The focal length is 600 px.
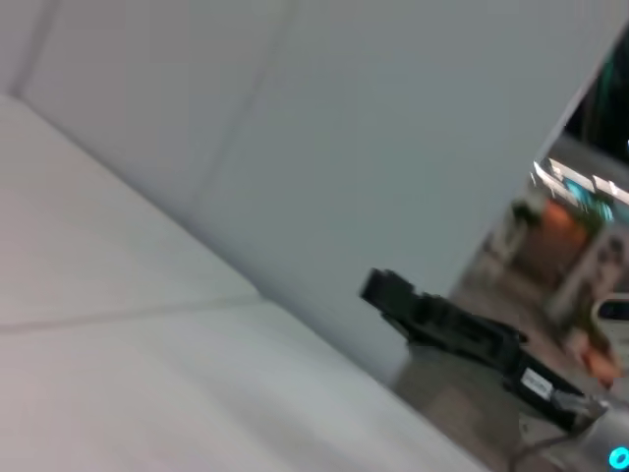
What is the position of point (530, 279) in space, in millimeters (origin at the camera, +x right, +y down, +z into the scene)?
(2385, 437, 6464)

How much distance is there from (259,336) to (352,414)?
13.6 centimetres

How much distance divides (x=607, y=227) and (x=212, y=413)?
262.03 inches

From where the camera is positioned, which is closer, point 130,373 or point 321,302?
point 130,373

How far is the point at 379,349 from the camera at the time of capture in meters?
0.783

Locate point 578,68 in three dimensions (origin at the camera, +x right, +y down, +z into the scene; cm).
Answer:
(30.3, -19.1, 67.8)

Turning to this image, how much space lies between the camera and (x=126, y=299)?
0.593 m

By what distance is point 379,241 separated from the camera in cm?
77.7

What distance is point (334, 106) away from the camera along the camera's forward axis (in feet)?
2.592

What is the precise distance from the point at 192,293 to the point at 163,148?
29.9cm

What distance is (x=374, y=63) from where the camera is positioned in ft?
2.507

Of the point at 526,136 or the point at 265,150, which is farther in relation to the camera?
the point at 265,150

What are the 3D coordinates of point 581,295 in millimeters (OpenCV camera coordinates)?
(2871, 593, 6344)

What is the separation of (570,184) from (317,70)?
638.8 cm

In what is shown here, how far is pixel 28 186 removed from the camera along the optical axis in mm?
720

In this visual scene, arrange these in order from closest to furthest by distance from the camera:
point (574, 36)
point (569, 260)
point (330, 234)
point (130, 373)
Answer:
1. point (130, 373)
2. point (574, 36)
3. point (330, 234)
4. point (569, 260)

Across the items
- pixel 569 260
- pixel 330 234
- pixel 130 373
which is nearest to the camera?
pixel 130 373

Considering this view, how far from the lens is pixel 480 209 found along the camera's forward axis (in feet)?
2.390

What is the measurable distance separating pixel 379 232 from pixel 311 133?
0.538 feet

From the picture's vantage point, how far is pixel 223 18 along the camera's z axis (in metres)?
0.844

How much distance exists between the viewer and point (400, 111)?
75.6 centimetres

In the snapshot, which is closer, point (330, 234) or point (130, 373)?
point (130, 373)

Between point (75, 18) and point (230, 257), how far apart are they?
0.451 metres
